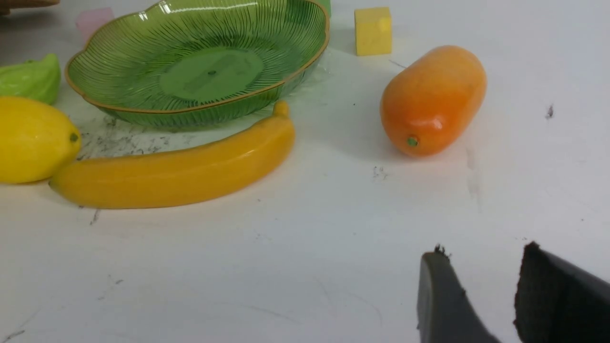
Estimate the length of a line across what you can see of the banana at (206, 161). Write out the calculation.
Physical span ≈ 16.6 cm
Edges: (72, 201), (294, 135)
Span in the image = √((294 - 72)² + (201 - 135)²) = 232 px
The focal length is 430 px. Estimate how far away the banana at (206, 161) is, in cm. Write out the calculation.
Distance = focal length · physical span / span in the image = 430 · 16.6 / 232 = 30.8 cm
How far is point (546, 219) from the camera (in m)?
0.271
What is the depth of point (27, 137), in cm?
31.3
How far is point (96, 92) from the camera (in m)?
0.400
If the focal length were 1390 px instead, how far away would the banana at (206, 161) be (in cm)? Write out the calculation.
Distance = focal length · physical span / span in the image = 1390 · 16.6 / 232 = 99.5 cm
